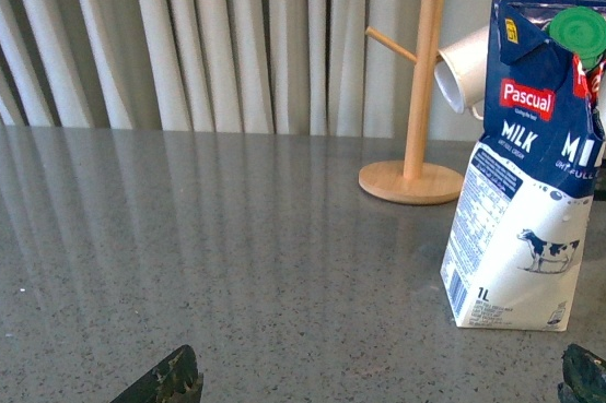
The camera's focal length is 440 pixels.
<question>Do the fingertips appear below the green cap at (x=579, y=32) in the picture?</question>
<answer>yes</answer>
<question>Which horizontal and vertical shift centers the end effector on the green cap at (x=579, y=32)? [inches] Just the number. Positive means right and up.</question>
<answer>(4.5, 2.4)</answer>
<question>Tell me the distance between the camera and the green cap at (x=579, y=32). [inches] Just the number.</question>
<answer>8.4</answer>
